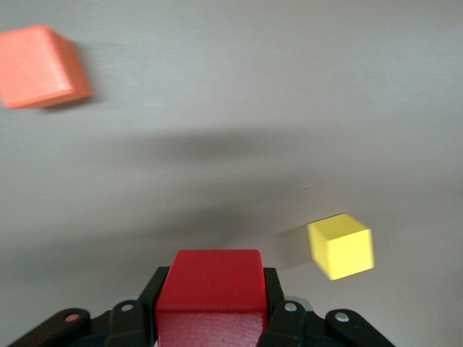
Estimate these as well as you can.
Operator: Is the yellow cube at (341,246) more than 3 centimetres wide, edge to edge?
Robot: Yes
Operator: In terms of depth, which comes first from the camera: the red block at (210,285) or the yellow cube at (341,246)?
Robot: The red block
